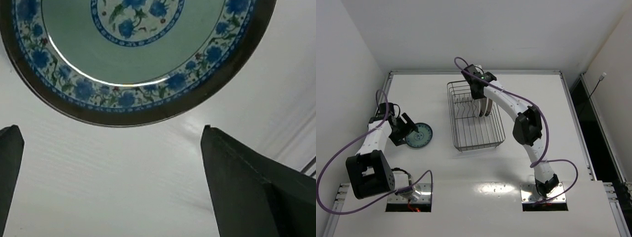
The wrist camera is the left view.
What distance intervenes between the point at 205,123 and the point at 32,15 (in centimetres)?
15.3

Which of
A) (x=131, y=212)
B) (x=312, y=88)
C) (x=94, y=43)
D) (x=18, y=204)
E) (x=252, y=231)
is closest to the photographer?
(x=252, y=231)

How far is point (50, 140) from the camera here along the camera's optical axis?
0.236 meters

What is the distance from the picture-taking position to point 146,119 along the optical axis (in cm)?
23.3

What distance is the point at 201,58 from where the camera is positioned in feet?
0.751

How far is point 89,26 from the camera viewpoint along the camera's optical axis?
7.52 inches

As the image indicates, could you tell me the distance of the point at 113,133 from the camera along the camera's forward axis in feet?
0.823

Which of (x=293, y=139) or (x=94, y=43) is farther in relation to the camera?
(x=293, y=139)

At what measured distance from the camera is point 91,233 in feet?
1.045

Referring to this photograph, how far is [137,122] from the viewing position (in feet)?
0.759

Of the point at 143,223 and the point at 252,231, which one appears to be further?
the point at 143,223

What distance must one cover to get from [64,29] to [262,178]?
0.136 metres

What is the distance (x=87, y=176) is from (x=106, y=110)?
0.072m

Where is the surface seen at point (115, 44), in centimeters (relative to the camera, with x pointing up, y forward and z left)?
(4.3, 20.4, 2.4)

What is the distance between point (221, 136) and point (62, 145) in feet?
0.467

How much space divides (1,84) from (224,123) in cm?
16.6

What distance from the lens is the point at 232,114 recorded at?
28.0 centimetres

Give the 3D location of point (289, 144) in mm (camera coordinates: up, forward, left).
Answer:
(-22, 327, -114)

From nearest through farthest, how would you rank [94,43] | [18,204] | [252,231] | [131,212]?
[252,231]
[94,43]
[18,204]
[131,212]

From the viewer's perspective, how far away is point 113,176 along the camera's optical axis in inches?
11.02

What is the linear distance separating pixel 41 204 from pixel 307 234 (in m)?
0.240

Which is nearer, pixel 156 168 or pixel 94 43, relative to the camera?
pixel 94 43

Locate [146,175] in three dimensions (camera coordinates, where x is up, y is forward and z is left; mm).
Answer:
(-45, 292, 9)
